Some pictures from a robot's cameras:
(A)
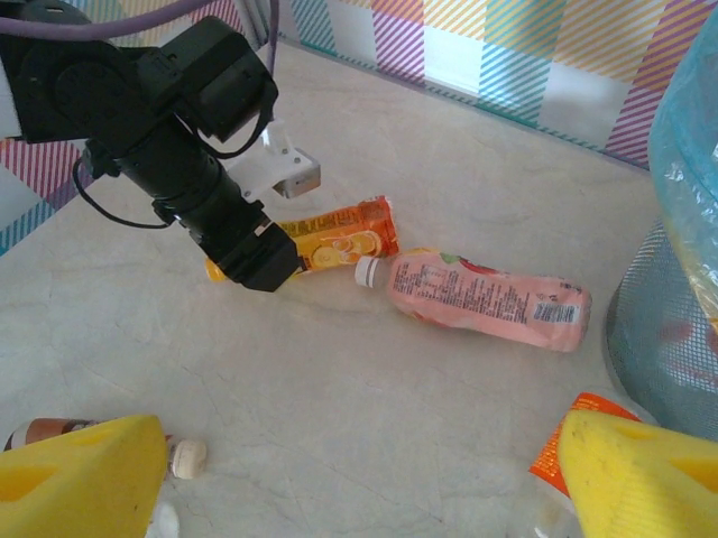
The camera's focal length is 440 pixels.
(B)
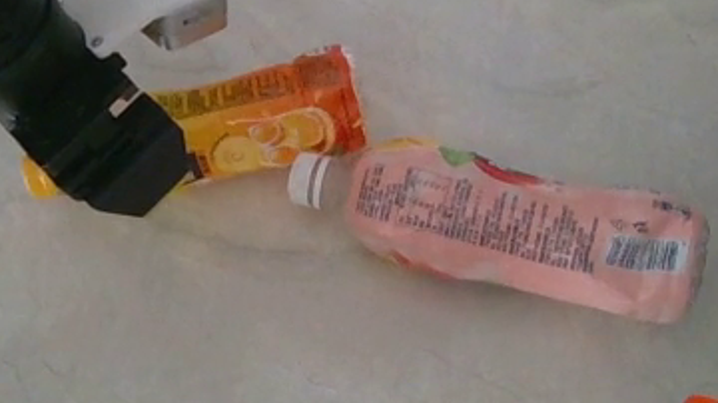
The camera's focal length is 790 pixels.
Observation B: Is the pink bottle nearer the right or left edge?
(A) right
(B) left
(A)
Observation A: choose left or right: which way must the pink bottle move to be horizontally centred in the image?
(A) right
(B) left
(B)
